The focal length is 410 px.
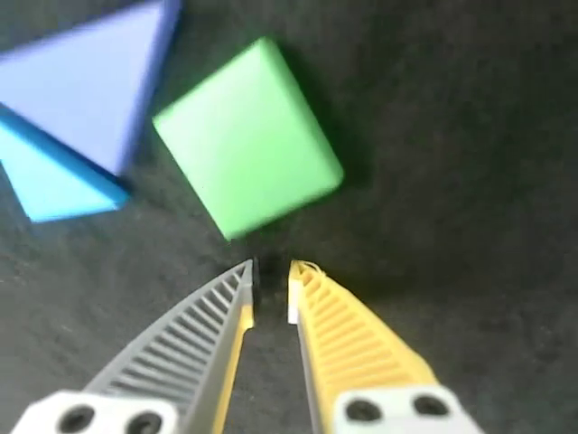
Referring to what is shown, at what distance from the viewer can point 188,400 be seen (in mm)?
78

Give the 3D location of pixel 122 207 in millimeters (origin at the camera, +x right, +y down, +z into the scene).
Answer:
(-55, -2, 144)

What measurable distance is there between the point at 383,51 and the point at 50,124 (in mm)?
108

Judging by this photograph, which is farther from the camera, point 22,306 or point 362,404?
point 22,306

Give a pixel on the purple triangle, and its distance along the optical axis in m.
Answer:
[89, 80], 0.125 m

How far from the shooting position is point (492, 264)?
0.370ft

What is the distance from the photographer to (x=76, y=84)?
0.418 feet

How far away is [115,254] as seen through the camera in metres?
0.15

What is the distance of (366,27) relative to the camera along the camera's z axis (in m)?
0.10

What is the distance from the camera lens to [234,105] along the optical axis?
11.0cm

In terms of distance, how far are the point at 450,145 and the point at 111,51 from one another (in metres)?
0.10

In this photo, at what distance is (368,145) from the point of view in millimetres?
110

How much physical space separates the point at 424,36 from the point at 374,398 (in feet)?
0.26

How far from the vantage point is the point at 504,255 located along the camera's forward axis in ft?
0.36

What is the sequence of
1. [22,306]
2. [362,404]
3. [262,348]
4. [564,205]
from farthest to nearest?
[22,306] > [262,348] > [564,205] > [362,404]

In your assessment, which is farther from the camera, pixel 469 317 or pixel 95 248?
pixel 95 248

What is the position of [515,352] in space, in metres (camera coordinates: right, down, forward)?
(0.069, 0.041, 0.121)

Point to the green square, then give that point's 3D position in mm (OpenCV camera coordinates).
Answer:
(248, 150), at (-8, -17, 114)
